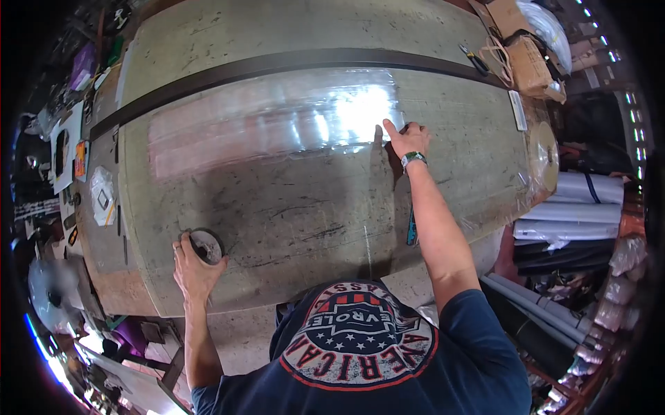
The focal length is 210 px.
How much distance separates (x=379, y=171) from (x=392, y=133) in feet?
0.34

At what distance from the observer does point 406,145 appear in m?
0.41

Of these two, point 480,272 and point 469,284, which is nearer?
point 469,284

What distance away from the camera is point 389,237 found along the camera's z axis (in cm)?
52.8

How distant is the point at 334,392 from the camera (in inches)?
6.00

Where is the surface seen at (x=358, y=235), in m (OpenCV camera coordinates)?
(0.054, 0.074, 0.510)

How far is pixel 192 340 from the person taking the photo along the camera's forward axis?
0.28m

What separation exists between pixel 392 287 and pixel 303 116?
4.460ft

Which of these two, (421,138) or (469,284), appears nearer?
(469,284)

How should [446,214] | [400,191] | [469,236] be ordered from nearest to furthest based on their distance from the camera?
[446,214], [400,191], [469,236]

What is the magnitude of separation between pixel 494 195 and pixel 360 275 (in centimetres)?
56.2

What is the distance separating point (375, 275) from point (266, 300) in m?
0.28

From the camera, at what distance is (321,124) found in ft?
1.52

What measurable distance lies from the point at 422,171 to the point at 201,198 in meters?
0.47

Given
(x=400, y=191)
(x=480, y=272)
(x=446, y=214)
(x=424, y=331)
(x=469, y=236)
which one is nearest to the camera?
(x=424, y=331)

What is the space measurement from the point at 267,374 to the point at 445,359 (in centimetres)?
22.4

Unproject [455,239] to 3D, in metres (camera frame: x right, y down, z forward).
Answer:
(0.206, 0.060, 0.323)

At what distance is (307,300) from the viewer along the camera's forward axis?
40.4 cm

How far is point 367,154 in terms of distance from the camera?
1.631ft

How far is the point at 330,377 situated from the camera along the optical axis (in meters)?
0.17

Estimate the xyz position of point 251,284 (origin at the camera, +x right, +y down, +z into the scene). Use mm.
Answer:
(-202, 191, 456)

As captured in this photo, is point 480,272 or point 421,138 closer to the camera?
point 421,138

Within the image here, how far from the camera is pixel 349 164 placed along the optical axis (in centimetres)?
48.8
